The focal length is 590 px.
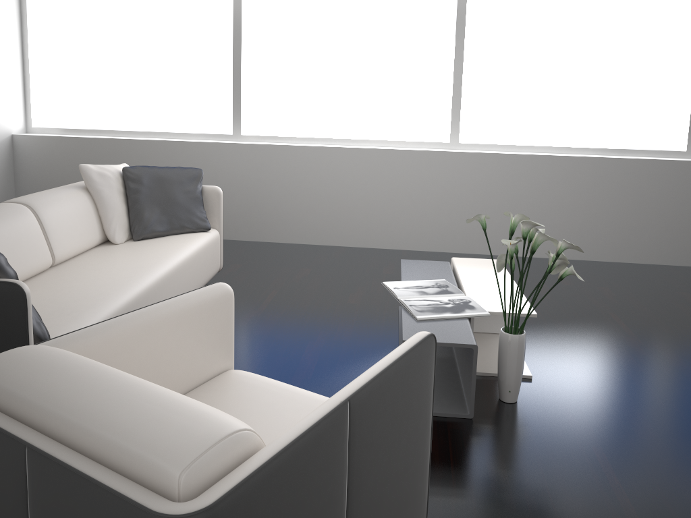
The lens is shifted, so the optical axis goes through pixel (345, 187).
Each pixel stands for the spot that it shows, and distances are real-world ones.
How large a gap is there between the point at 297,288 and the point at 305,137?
1.73m

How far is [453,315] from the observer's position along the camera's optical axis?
8.66 feet

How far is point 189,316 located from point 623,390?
2.01m

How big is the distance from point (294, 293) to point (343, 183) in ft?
4.83

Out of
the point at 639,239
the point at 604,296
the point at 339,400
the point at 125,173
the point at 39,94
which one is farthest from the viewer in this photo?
the point at 39,94

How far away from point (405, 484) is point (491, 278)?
192cm

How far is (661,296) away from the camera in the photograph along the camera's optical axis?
4.06 m

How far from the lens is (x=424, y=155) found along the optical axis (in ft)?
16.4

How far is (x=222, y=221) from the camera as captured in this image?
13.4 ft

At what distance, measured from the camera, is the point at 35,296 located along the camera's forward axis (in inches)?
102

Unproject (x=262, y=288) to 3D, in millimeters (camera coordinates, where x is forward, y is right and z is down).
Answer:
(3983, -559, 675)

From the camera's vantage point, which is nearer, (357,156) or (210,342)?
(210,342)

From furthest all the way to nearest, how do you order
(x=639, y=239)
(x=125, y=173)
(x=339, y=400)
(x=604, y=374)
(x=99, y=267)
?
(x=639, y=239)
(x=125, y=173)
(x=99, y=267)
(x=604, y=374)
(x=339, y=400)

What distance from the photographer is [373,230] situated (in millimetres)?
5153

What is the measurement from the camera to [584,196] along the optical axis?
4900mm

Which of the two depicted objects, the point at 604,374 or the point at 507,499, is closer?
the point at 507,499

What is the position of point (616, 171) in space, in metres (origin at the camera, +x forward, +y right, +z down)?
(4.84, 2.21, -0.13)

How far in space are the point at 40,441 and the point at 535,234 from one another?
206cm

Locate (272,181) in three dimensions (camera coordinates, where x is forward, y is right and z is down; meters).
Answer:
(5.20, -0.64, -0.06)

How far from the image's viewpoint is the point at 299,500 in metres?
1.06

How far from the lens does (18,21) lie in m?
5.46

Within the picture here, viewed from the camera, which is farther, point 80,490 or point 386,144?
point 386,144

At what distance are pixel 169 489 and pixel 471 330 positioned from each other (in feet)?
5.89
